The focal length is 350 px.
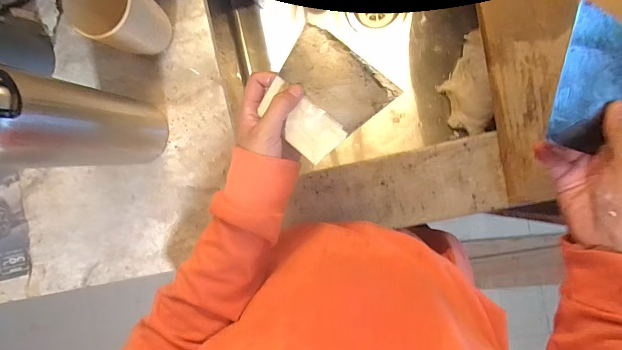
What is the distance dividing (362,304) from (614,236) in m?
0.20

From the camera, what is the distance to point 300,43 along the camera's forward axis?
325mm

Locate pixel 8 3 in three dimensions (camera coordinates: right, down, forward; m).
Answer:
(-0.413, -0.234, 0.473)

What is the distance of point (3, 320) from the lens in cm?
161.8

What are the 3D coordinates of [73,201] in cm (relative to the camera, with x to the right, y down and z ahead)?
(-34.3, 3.8, 50.0)

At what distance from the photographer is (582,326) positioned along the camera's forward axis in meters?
0.28

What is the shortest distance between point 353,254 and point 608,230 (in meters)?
0.21

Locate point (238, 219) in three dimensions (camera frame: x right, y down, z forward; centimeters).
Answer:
(-6.5, 4.0, 31.1)

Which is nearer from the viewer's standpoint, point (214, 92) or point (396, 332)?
point (396, 332)

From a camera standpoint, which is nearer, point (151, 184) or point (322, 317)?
point (322, 317)

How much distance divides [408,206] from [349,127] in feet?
0.57

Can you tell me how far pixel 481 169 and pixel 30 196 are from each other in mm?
627

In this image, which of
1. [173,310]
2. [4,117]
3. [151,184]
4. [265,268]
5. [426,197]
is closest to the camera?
[4,117]

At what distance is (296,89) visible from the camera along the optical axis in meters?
0.32

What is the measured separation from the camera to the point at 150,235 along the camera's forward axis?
48.8cm

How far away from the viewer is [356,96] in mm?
313

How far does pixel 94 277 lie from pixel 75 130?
0.903 ft

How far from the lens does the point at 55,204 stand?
0.51m

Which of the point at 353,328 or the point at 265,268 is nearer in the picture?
the point at 353,328

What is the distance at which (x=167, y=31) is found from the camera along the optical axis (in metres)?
0.45

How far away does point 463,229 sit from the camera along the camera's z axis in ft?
4.33

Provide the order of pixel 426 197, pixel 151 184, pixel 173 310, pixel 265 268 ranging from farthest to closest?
pixel 151 184
pixel 426 197
pixel 265 268
pixel 173 310

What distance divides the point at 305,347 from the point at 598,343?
0.23 m
